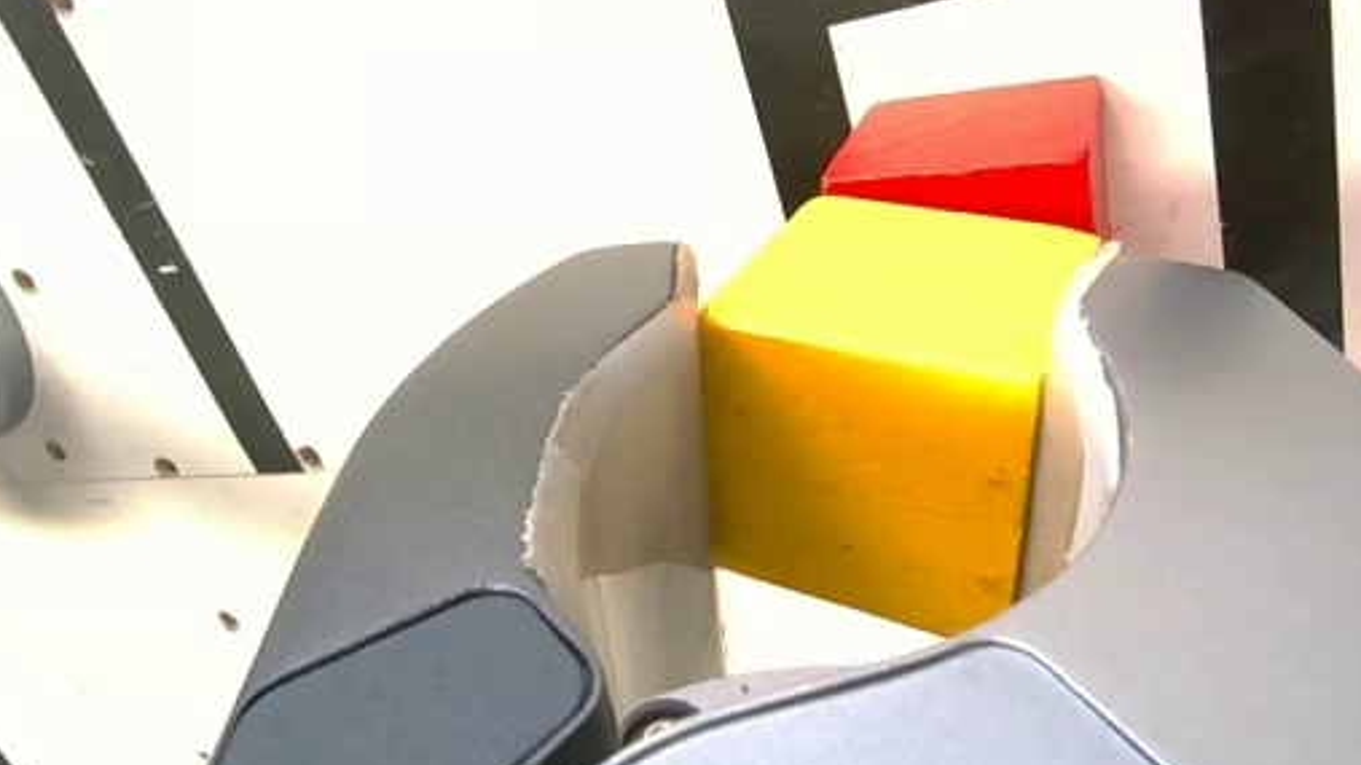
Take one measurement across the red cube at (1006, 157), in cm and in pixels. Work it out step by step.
Actual size ≈ 4.2 cm
Endpoints: (833, 157), (1101, 157)
Size in pixels = 1101 − 833 = 268 px
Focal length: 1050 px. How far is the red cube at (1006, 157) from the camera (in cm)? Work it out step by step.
Depth = focal length × actual size ÷ size in pixels = 1050 × 4.2 ÷ 268 = 16.5 cm
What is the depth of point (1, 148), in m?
0.289
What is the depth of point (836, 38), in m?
0.193
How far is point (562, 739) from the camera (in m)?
0.064
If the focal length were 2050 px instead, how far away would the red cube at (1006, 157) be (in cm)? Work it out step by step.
Depth = focal length × actual size ÷ size in pixels = 2050 × 4.2 ÷ 268 = 32.1 cm
